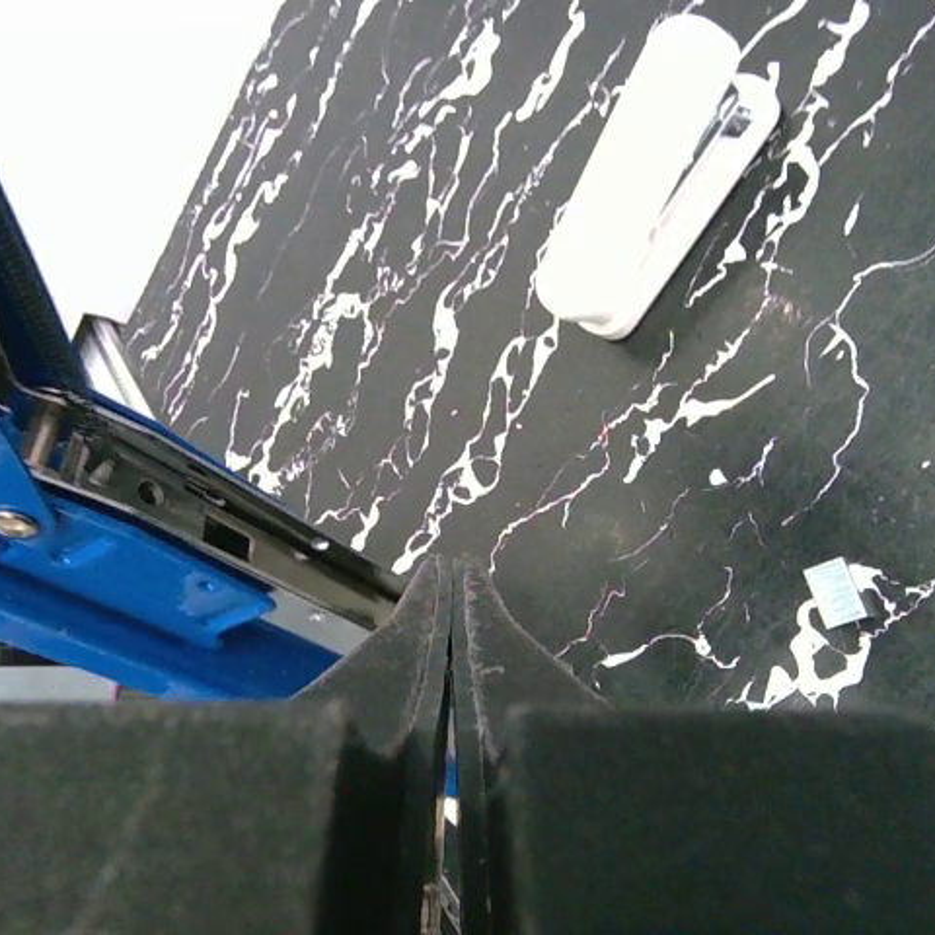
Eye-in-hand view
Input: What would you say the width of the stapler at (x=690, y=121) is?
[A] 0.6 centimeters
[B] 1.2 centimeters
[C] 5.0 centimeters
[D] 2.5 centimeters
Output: [C] 5.0 centimeters
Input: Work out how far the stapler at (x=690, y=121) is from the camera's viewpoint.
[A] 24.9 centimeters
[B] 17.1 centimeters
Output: [A] 24.9 centimeters
